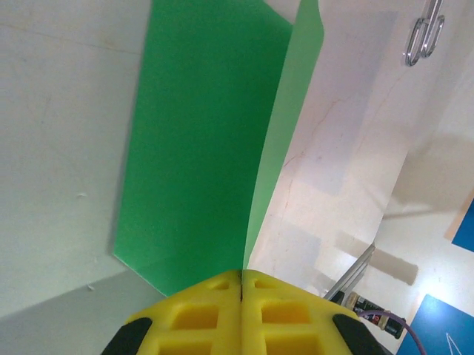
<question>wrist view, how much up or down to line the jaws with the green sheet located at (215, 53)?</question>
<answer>2.6 in up.</answer>
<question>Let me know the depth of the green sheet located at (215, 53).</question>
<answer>3.8 in.</answer>
